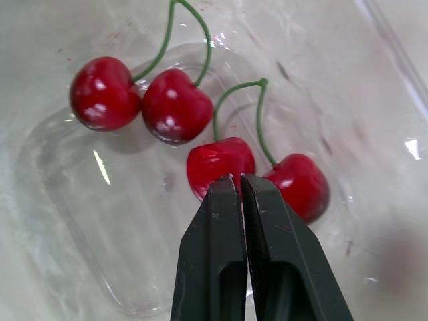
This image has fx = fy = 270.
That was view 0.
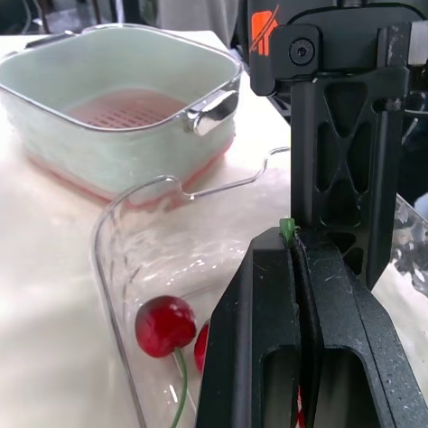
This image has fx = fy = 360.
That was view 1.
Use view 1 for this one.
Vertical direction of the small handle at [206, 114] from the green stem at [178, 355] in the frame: up
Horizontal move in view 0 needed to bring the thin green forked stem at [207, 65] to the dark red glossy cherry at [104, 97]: left.
